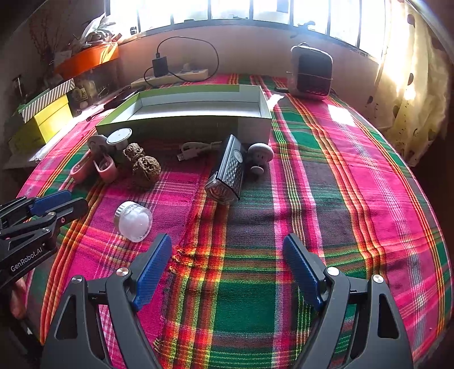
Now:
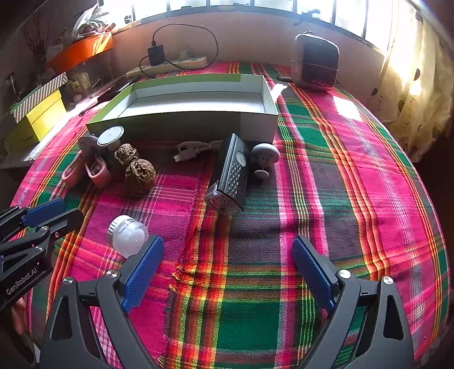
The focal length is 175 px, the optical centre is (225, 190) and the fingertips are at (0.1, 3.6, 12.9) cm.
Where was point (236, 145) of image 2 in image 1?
[233, 144]
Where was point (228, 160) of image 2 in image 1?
[226, 155]
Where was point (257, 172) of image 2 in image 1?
[253, 168]
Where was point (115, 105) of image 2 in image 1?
[122, 111]
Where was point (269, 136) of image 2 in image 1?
[265, 138]
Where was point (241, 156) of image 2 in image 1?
[238, 154]
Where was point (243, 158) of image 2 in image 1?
[240, 155]
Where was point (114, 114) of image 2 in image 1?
[122, 118]
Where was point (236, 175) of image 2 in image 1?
[233, 168]
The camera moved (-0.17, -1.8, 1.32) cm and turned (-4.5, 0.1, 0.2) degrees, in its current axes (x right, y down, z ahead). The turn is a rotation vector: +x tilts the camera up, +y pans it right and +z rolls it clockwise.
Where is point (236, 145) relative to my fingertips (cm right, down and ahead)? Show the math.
Same point in image 1: (233, 144)
Lens distortion: small
Without the rotation = (233, 144) rotated by (4.5, -0.1, -0.2) degrees = (233, 129)
Disparity in y = 129 − 145 = -16 px
Pixels from centre = 129 − 190 = -61 px
Depth = (focal length × move down − pixels from centre × move ahead) ÷ disparity = (175 × (-1.8) − (-61) × 1.32) ÷ (-16) = (-315 − (-80.52)) ÷ (-16) = -234.48 ÷ (-16) = 14.7 cm
Right of the camera = (x − centre x) × depth ÷ focal length = (236 − 225) × 14.7 ÷ 175 = 0.9 cm
Down from the camera = (y − centre y) × depth ÷ focal length = (145 − 190) × 14.7 ÷ 175 = -3.8 cm
From the fingertips = (right, down, depth) − fingertips = (0.9, -3.8, 14.7) − (0.1, 3.6, 12.9) = (0.8, -7.4, 1.8) cm
Between the fingers? no
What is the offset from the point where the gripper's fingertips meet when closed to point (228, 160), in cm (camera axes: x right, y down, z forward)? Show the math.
Same point in image 1: (226, 155)
Lens distortion: small
Without the rotation = (226, 155) rotated by (4.5, -0.1, -0.2) degrees = (226, 140)
Disparity in y = 140 − 160 = -20 px
Pixels from centre = 140 − 190 = -50 px
Depth = (focal length × move down − pixels from centre × move ahead) ÷ disparity = (175 × (-1.8) − (-50) × 1.32) ÷ (-20) = (-315 − (-66)) ÷ (-20) = -249 ÷ (-20) = 12.4 cm
Right of the camera = (x − centre x) × depth ÷ focal length = (228 − 225) × 12.4 ÷ 175 = 0.2 cm
Down from the camera = (y − centre y) × depth ÷ focal length = (160 − 190) × 12.4 ÷ 175 = -2.1 cm
From the fingertips = (right, down, depth) − fingertips = (0.2, -2.1, 12.4) − (0.1, 3.6, 12.9) = (0.1, -5.7, -0.5) cm
Between the fingers? no
